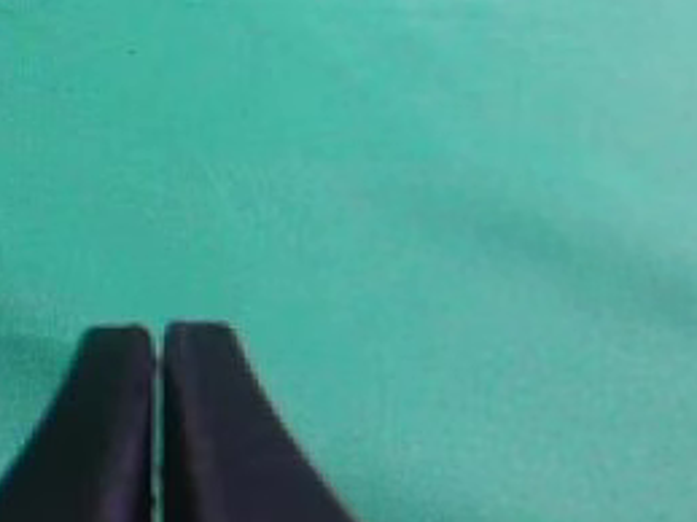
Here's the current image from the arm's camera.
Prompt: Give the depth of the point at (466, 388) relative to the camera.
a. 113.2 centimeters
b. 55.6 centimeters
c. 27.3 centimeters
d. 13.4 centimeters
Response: c. 27.3 centimeters

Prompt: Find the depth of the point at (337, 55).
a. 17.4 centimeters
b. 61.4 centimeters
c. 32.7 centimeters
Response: c. 32.7 centimeters

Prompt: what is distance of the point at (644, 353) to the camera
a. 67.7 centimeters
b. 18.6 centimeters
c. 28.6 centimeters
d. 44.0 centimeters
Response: c. 28.6 centimeters

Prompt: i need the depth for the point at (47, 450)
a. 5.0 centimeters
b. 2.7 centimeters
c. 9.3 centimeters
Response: c. 9.3 centimeters

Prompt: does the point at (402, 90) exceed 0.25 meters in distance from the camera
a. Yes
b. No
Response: a. Yes

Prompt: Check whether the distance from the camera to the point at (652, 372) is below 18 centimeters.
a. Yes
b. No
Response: b. No

